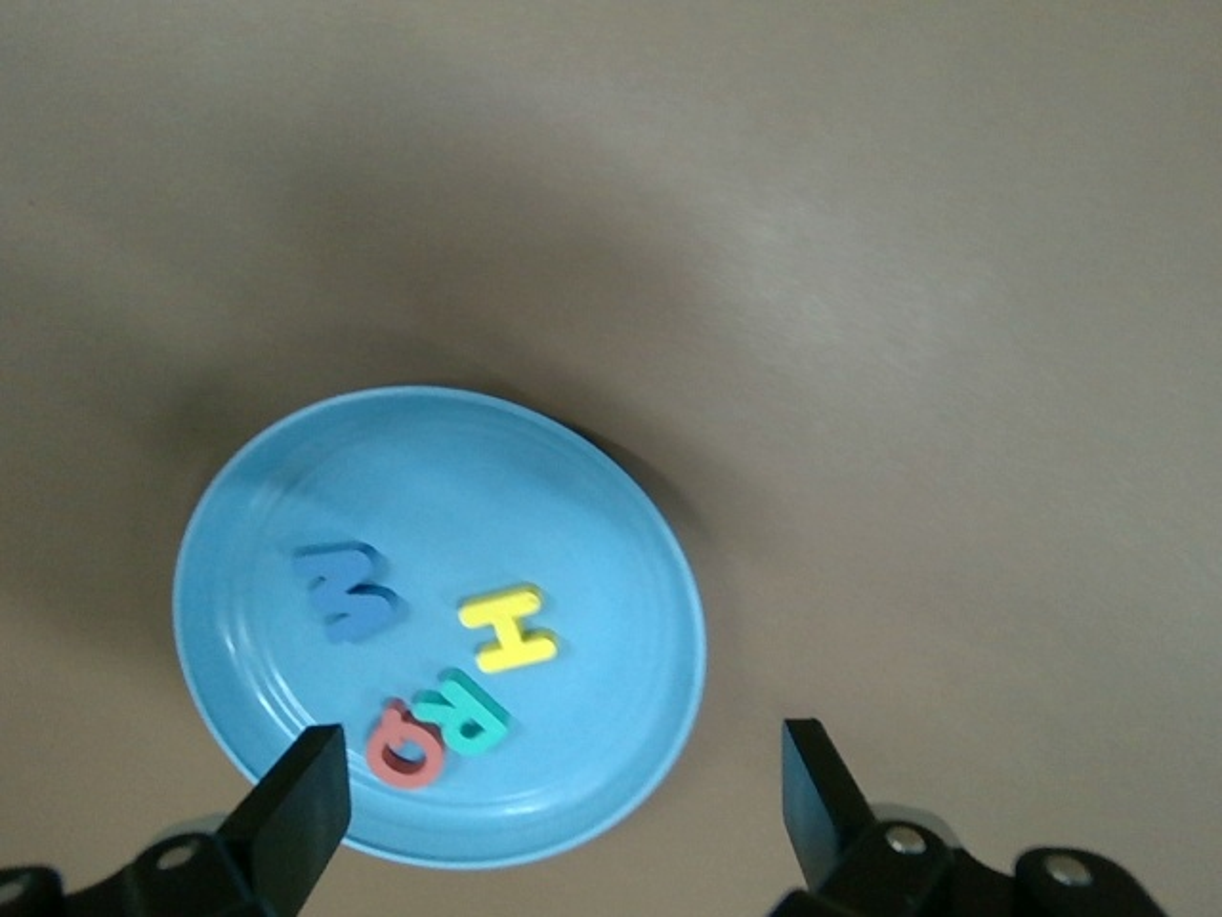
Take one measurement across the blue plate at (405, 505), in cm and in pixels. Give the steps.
Real span ≈ 19.3 cm
Edges: (217, 478), (664, 771)
Span in pixels = √((664 - 217)² + (771 - 478)²) = 534 px
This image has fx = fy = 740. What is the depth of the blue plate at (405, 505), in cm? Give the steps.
Depth = focal length × real span / span in pixels = 740 × 19.3 / 534 = 26.7 cm
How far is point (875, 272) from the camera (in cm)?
25.1
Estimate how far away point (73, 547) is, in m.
0.29
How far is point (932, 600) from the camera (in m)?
0.28
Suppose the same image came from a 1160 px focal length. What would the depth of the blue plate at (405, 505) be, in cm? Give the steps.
Depth = focal length × real span / span in pixels = 1160 × 19.3 / 534 = 41.9 cm
